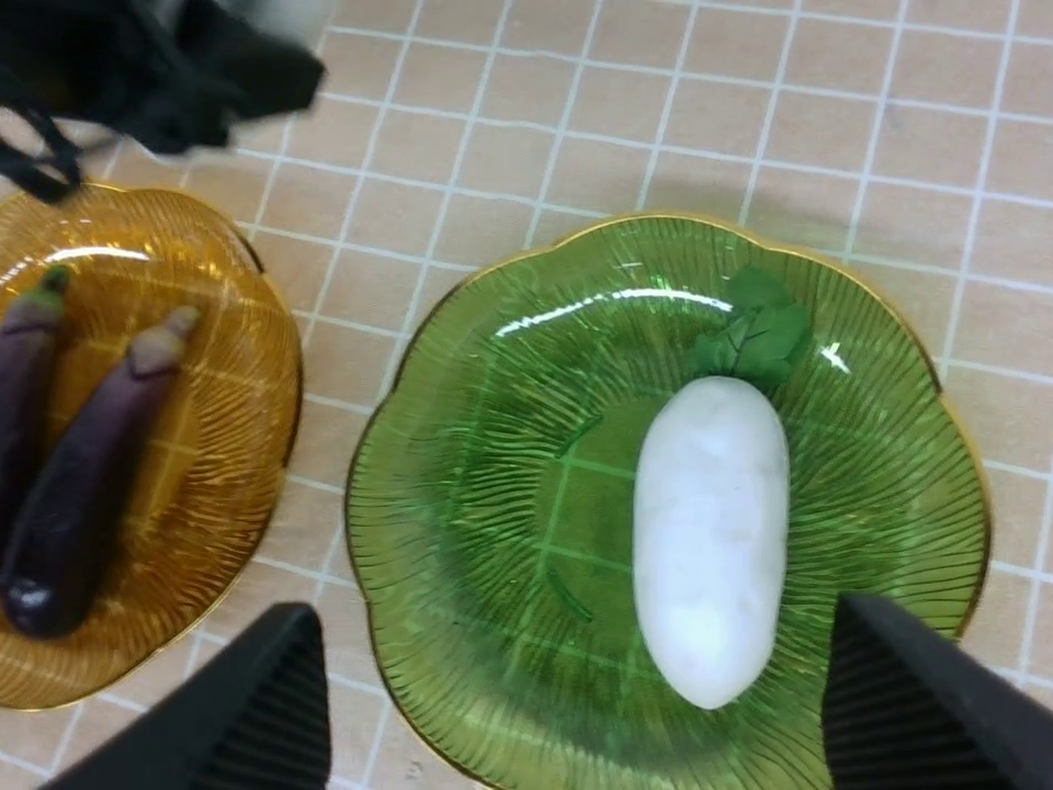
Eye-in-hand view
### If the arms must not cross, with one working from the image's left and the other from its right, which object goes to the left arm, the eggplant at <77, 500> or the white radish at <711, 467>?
the eggplant

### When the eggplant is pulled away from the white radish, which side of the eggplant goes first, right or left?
left

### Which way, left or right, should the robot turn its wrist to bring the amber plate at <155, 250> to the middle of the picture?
left

